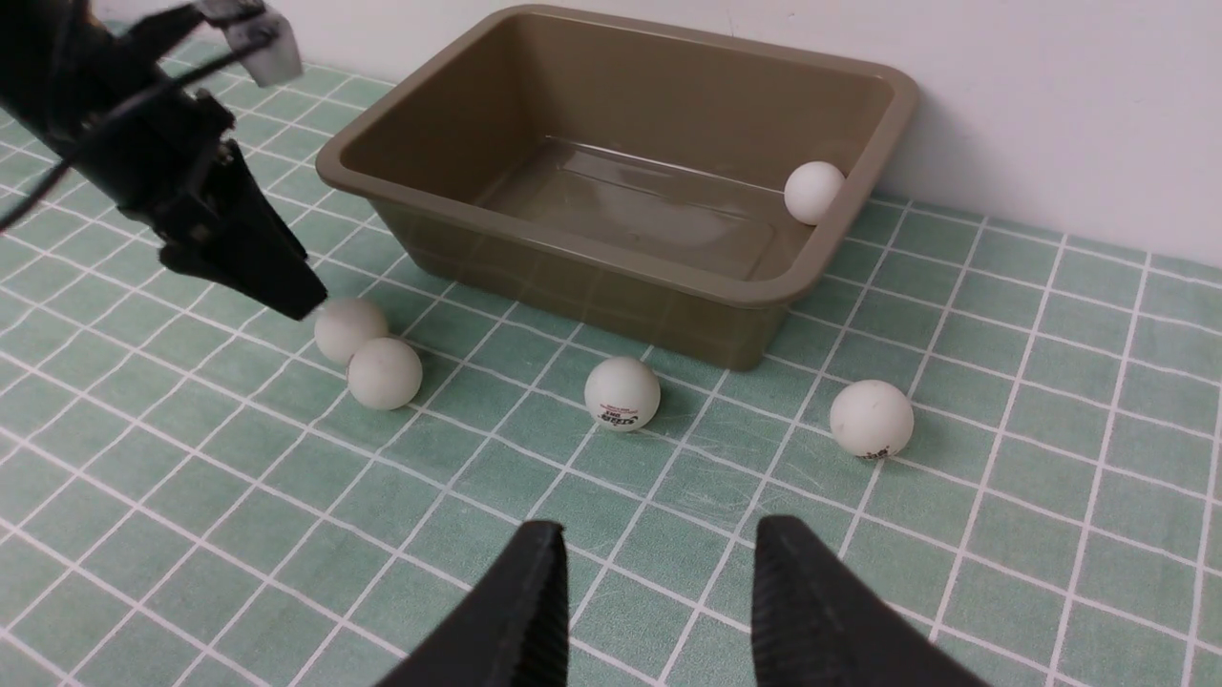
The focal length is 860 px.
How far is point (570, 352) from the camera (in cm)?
51.3
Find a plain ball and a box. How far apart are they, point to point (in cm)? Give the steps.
Plain ball: at (872, 408), depth ≈ 42.2 cm
Box: at (570, 163), depth ≈ 64.4 cm
Offset in the image plane ≈ 23.5 cm
Depth offset = 64.4 - 42.2 = 22.2 cm
Total distance = sqrt(offset in the image plane^2 + depth offset^2) = sqrt(23.5^2 + 22.2^2) = 32.3 cm
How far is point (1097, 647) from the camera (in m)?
0.37
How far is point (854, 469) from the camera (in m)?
0.44
